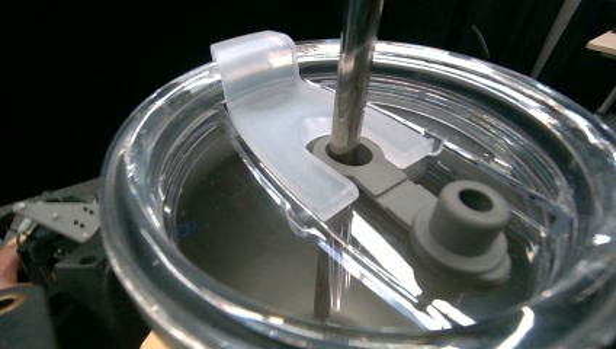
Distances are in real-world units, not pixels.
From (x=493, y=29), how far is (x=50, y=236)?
6.192 ft

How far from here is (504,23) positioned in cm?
157.3

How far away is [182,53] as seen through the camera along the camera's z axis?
129.1 centimetres

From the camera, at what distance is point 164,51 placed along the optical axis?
1.259 m

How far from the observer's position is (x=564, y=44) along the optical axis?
161.5 centimetres

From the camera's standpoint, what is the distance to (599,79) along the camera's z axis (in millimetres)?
1590

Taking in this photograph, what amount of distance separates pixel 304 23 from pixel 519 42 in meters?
1.173

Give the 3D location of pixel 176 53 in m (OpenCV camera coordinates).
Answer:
(-0.533, -0.493, 1.280)

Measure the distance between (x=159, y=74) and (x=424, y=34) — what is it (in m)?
1.205

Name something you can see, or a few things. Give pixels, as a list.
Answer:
- grey plug (465, 218)
- metal straw (356, 71)
- clear lid (276, 131)

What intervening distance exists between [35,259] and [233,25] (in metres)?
1.219

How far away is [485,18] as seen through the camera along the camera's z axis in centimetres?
150.1

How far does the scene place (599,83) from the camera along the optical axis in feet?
5.240

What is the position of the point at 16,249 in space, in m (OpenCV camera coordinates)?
(-0.310, 0.080, 0.335)

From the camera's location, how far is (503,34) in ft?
5.264
